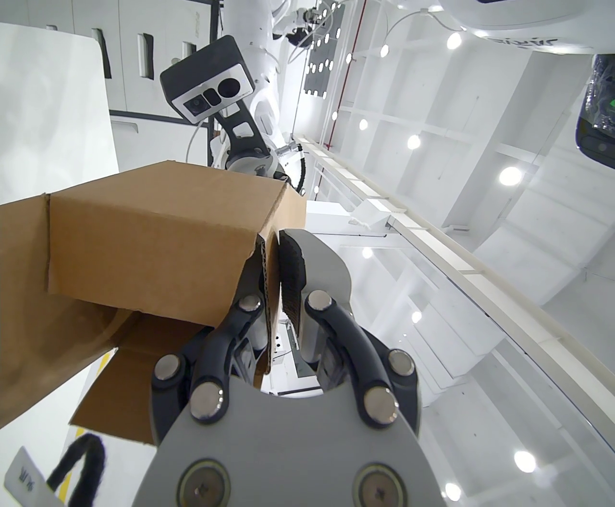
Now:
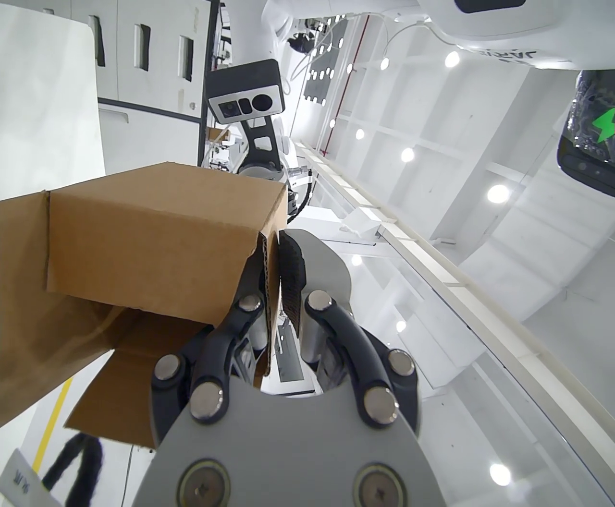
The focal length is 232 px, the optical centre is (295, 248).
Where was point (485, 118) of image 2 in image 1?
[492, 99]
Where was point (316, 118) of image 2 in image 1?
[318, 112]
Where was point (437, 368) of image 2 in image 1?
[456, 357]
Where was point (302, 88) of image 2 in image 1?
[302, 82]
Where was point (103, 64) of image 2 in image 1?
[109, 76]
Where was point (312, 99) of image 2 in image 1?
[313, 92]
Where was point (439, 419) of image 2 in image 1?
[460, 408]
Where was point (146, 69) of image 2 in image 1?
[151, 78]
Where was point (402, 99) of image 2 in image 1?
[405, 85]
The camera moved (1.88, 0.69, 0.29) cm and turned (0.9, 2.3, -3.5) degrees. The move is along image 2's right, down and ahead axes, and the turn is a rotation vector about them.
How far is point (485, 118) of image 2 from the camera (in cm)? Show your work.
Match in image 1: (492, 99)
Lens distortion: too large to triangulate
Depth ≈ 406.8 cm
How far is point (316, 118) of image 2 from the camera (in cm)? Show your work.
Match in image 1: (318, 112)
Lens distortion: small
Without the rotation = (318, 112) rotated by (-0.9, -2.3, 3.5) degrees = (317, 119)
Shift in x = 317 - 316 = 1 px, too small to triangulate
Depth ≈ 793.8 cm
